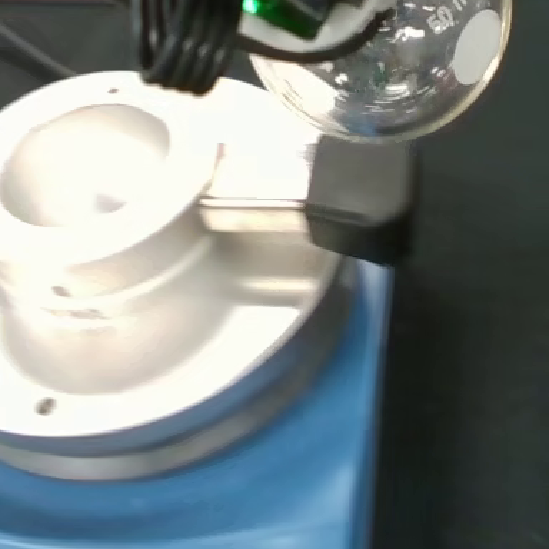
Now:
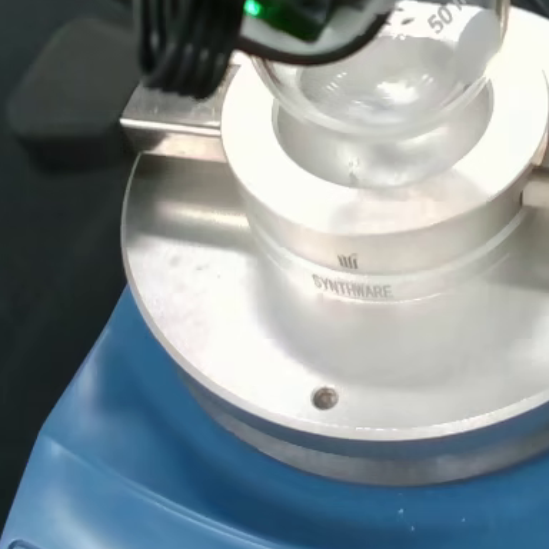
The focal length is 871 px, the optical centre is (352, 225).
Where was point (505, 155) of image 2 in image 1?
[181, 190]
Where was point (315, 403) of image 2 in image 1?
[38, 412]
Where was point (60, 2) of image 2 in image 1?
out of view
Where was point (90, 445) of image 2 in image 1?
out of view
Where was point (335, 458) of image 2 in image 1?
[68, 459]
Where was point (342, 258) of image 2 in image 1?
[56, 288]
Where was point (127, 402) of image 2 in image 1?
out of view
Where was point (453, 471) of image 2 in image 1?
[173, 456]
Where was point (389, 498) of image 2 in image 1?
[127, 490]
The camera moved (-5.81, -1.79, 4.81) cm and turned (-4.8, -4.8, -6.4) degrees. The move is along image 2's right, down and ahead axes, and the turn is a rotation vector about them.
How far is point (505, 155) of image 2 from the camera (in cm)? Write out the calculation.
Match in image 1: (181, 190)
Lens distortion: small
Without the rotation = (181, 190) rotated by (4.8, 4.8, 6.4) degrees = (264, 103)
Disparity in x = 264 - 505 = -241 px
Pixels from centre = 264 - 352 = -88 px
Depth = (focal length * move right - pixels from centre * move ahead) / disparity = (871 * (-5.81) - (-88) * 4.81) / (-241) = (-5060.51 - (-423.28)) / (-241) = -4637.23 / (-241) = 19.2 cm
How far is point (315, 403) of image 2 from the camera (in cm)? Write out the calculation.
Match in image 1: (38, 412)
Lens distortion: small
Without the rotation = (38, 412) rotated by (4.8, 4.8, 6.4) degrees = (107, 302)
Disparity in x = 107 - 315 = -208 px
Pixels from centre = 107 - 352 = -245 px
Depth = (focal length * move right - pixels from centre * move ahead) / disparity = (871 * (-5.81) - (-245) * 4.81) / (-208) = (-5060.51 - (-1178.45)) / (-208) = -3882.06 / (-208) = 18.7 cm
